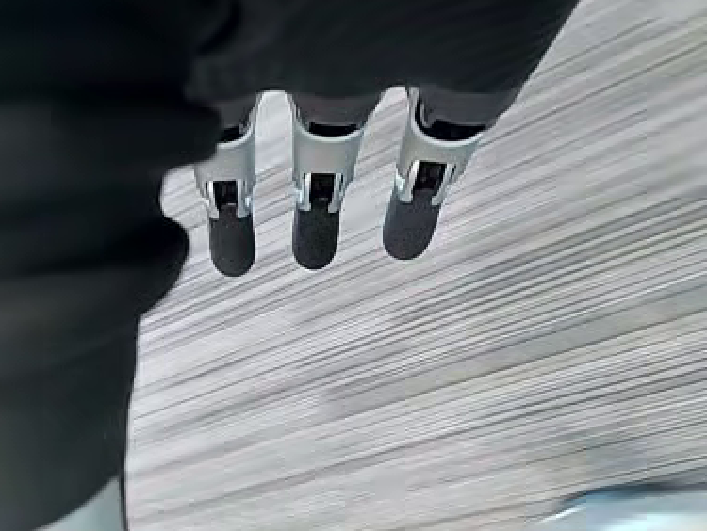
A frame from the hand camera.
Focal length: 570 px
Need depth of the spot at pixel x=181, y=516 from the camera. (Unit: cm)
~66.8 cm.
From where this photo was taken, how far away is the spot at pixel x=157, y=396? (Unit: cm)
~69.9 cm.
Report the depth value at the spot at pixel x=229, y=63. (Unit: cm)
~7.0 cm.
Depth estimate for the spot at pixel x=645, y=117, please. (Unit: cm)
~55.7 cm.
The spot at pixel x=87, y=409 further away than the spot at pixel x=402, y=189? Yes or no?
No.
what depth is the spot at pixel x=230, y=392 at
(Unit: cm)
~66.8 cm.
